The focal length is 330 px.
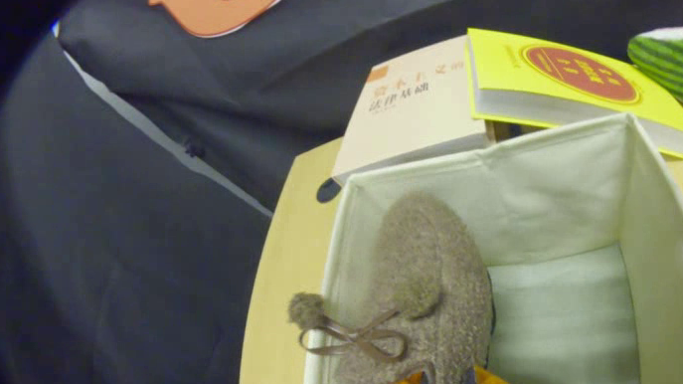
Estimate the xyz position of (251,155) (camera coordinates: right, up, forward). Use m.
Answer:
(-0.238, 0.113, 0.826)

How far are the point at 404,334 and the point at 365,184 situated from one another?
0.122m

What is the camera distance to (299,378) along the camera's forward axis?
35.1cm

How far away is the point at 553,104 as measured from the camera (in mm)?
231

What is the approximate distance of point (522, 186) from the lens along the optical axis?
0.619 feet

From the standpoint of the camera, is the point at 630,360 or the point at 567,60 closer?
the point at 630,360

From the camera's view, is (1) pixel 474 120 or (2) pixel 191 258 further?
(2) pixel 191 258

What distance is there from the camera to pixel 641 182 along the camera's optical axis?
0.131 metres

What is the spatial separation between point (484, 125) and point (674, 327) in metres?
0.233

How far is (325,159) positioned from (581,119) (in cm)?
48.9

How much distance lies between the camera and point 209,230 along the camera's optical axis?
808 mm

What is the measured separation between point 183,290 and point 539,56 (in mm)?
894

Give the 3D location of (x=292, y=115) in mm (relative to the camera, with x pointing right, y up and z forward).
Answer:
(-116, 193, 707)

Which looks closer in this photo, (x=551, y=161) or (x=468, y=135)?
(x=551, y=161)

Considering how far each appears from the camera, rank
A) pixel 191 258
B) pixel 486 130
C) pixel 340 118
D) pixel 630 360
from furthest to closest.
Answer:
pixel 191 258 > pixel 340 118 > pixel 486 130 > pixel 630 360

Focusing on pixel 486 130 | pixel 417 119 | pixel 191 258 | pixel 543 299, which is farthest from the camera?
pixel 191 258

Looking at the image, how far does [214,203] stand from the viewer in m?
0.821

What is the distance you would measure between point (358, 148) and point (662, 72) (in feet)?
1.307

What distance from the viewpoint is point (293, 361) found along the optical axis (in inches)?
14.75

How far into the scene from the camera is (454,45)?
431mm

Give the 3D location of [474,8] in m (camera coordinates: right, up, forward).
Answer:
(0.182, 0.372, 0.442)

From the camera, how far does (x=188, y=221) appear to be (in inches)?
30.46

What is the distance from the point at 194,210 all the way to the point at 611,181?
840mm
